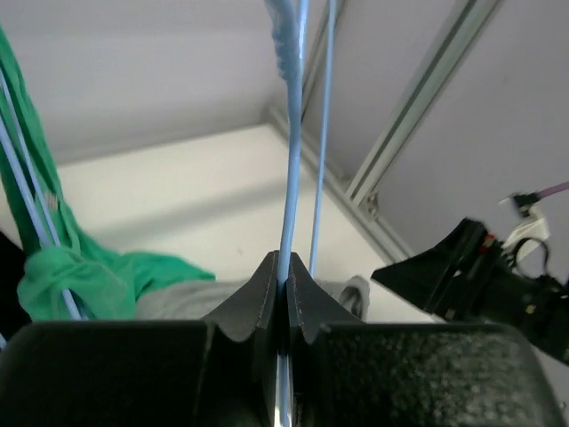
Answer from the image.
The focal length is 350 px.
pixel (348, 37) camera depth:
0.715 m
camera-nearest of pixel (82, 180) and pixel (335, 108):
Pixel (82, 180)
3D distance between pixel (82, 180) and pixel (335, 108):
0.543 m
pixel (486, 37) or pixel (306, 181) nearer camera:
Pixel (486, 37)
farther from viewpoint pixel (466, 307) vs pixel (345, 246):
Pixel (345, 246)
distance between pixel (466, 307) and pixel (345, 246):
0.355 m
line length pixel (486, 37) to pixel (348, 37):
0.287 m
